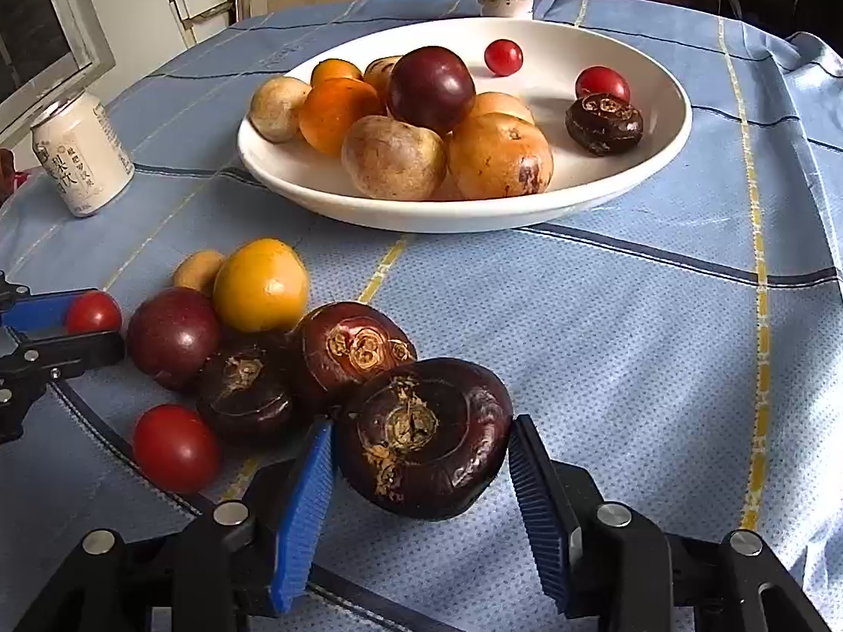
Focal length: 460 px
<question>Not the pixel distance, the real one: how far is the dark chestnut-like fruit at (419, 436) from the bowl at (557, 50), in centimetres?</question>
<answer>29.9 centimeters</answer>
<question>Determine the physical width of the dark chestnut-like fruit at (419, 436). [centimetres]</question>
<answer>4.3 centimeters</answer>
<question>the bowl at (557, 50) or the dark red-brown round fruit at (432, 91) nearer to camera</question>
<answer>The dark red-brown round fruit</answer>
